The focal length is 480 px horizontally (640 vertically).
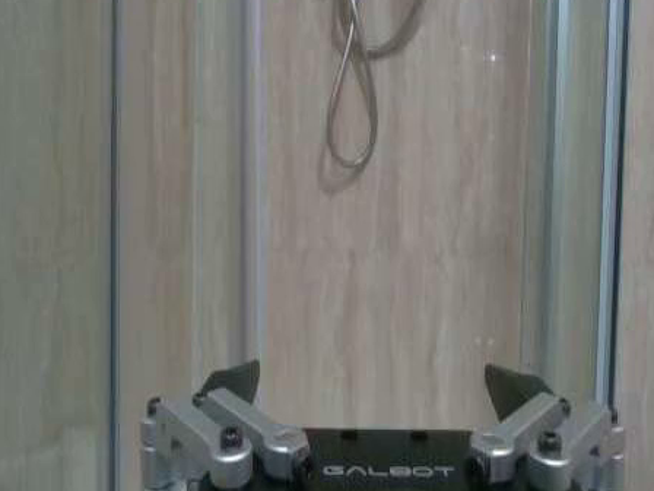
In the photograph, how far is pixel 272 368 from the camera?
1.165 meters

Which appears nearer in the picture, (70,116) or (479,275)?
(70,116)

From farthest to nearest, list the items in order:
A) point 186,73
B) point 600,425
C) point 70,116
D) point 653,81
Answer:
point 186,73 → point 653,81 → point 70,116 → point 600,425

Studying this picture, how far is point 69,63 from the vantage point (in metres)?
0.760

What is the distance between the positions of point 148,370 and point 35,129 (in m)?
0.487

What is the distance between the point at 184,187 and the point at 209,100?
173 millimetres

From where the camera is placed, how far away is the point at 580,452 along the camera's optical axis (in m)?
0.138

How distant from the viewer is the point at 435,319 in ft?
3.550

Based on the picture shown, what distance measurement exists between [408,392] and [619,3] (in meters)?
0.729

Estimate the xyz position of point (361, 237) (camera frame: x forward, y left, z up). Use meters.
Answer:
(1.111, -0.084, 0.015)

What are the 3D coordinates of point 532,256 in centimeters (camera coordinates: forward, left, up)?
(103.3, -45.7, -1.8)

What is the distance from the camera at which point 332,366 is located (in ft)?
3.726

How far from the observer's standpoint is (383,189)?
43.23 inches

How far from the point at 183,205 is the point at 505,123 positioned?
30.10 inches

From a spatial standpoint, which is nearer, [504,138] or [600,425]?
[600,425]

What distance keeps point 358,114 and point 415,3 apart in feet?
0.759

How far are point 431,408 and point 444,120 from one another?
0.494 meters

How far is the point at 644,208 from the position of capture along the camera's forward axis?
989 millimetres

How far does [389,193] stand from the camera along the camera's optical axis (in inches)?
43.12

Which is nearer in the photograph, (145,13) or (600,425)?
(600,425)

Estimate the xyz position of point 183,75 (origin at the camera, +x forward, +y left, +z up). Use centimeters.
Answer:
(113.9, 33.8, 30.4)

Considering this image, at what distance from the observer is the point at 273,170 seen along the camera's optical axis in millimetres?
1151

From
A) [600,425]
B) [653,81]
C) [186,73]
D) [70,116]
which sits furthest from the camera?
[186,73]
